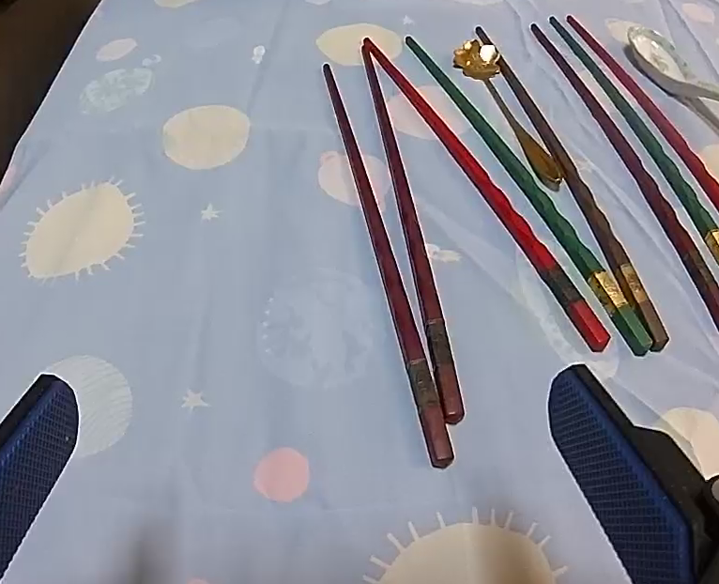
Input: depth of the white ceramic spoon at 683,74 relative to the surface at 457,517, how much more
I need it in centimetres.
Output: 12.8
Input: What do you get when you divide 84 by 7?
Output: It's 12.
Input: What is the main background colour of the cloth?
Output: The cloth is mainly light blue.
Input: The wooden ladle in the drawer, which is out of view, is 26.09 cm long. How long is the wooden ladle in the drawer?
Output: The wooden ladle is 26.09 cm long.
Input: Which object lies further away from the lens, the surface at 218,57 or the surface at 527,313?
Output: surface at 218,57
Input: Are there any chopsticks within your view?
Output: Yes, there are several.
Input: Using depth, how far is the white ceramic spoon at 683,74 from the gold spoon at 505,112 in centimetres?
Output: 13.4
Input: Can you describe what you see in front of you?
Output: I see several coloured chopsticks and a couple of spoons laid out on a light blue patterned cloth, with the two jaws of my gripper at the sides.
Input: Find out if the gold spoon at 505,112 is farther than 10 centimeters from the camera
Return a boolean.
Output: true
